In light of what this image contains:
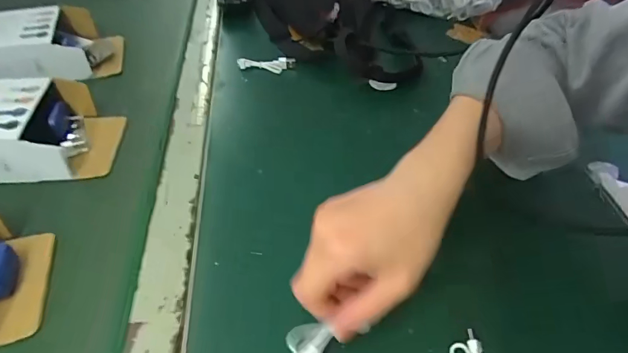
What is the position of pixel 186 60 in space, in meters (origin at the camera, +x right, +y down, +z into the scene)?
(-0.167, -0.152, 0.537)

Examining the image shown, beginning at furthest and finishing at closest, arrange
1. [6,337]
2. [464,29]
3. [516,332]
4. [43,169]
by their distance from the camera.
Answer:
1. [464,29]
2. [43,169]
3. [516,332]
4. [6,337]

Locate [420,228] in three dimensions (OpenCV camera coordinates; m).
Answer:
(0.070, 0.034, 0.268)

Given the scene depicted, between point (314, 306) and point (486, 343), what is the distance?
0.584ft

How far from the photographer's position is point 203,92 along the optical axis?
0.49m

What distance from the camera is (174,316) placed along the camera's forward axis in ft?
1.02

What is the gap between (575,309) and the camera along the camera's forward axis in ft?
1.11

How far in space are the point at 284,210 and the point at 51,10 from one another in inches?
16.28

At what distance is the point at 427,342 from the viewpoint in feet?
1.12

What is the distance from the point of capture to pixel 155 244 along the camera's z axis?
1.150 ft

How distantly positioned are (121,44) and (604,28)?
55.3cm

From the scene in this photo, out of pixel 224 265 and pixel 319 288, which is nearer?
pixel 319 288

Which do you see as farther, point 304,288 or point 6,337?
point 6,337

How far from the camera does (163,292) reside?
322mm

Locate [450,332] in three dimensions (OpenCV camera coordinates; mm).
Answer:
(121, 138, 362)

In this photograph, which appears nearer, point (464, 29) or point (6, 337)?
point (6, 337)

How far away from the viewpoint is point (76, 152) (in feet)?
1.40

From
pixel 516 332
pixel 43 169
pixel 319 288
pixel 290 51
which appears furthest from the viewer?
pixel 290 51

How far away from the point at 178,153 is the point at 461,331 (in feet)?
1.05

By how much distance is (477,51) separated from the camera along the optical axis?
372 mm

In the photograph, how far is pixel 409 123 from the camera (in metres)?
0.47

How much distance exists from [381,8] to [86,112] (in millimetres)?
444

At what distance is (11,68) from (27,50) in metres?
0.03
